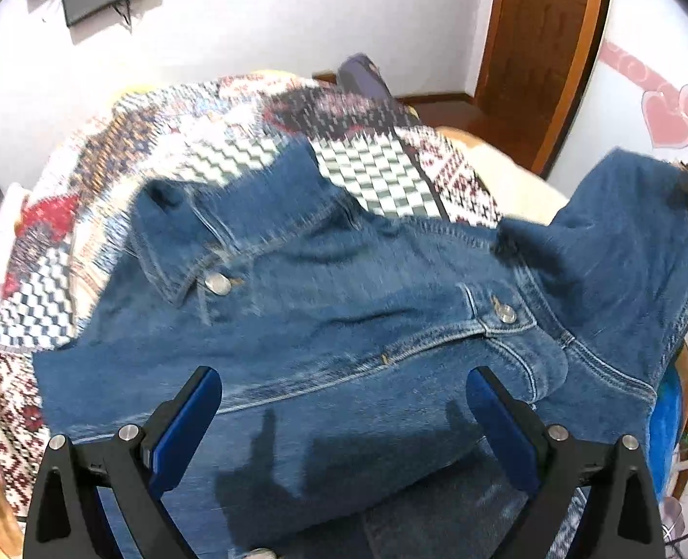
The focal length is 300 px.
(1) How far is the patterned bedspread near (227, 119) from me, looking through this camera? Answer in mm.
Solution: 359 mm
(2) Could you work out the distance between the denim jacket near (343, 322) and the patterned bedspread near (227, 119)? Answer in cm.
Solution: 34.4 cm
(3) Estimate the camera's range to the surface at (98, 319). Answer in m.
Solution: 0.204 m
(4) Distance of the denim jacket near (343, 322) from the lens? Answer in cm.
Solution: 21.1 cm
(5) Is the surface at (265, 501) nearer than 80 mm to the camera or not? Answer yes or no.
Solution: no
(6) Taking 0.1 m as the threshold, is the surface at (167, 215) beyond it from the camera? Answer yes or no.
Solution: yes
